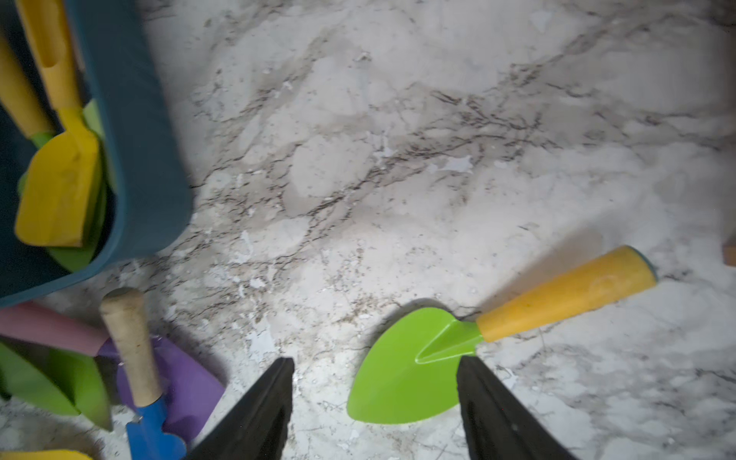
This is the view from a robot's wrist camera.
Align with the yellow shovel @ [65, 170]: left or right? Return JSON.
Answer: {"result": "left"}
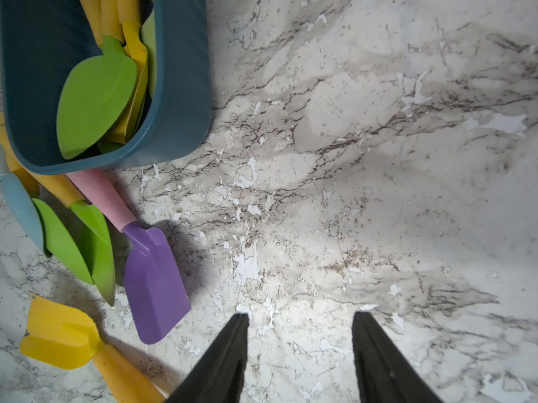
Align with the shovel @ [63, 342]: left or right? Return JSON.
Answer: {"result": "left"}
